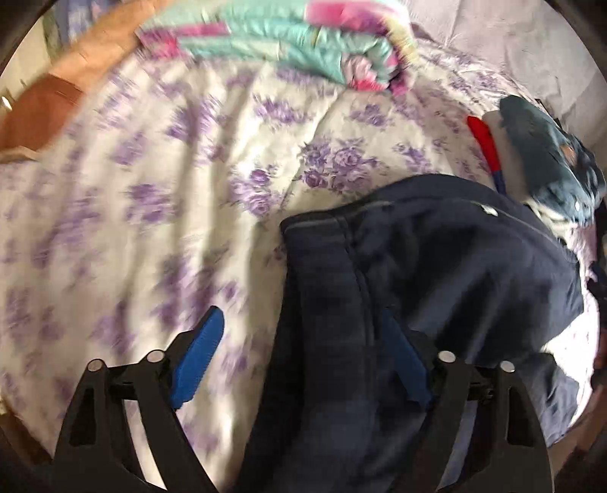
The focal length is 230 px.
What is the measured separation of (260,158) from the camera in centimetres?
18.3

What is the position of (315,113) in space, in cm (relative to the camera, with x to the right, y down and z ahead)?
(1.5, -14.2, 21.4)

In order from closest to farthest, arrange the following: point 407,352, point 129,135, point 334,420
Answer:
point 407,352
point 334,420
point 129,135

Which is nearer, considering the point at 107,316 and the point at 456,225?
the point at 107,316

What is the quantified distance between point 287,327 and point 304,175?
0.393 feet

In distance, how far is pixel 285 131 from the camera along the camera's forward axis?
0.198 metres

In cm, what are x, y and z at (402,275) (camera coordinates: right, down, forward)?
(6.9, 1.8, 14.8)

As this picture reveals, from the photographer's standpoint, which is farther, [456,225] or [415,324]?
[456,225]

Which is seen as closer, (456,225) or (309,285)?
(309,285)

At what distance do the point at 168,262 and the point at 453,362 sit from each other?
173 mm

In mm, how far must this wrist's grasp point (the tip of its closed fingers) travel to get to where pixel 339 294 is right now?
25

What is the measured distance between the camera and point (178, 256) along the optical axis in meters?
0.149

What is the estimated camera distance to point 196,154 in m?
0.175

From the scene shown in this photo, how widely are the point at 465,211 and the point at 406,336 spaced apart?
6.31 inches

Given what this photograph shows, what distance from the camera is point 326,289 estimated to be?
13.8cm

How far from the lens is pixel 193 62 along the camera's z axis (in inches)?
8.93

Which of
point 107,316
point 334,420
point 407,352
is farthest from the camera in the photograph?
point 107,316

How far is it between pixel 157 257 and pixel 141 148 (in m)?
0.118

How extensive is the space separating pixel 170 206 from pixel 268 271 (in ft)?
0.307

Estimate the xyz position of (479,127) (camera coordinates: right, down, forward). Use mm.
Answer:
(319, -218, 284)

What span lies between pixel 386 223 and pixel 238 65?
0.893 ft

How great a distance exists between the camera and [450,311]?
0.455 ft

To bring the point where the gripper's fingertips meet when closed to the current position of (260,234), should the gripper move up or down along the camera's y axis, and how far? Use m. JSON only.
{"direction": "up", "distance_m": 0.046}

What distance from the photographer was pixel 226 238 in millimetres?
158

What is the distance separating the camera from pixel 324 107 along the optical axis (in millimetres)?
220

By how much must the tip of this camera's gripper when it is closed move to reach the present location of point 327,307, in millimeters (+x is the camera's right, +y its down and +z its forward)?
(15, -1, 3)

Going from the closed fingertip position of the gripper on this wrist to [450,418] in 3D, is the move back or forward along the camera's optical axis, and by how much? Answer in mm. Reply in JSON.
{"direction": "back", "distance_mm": 89}
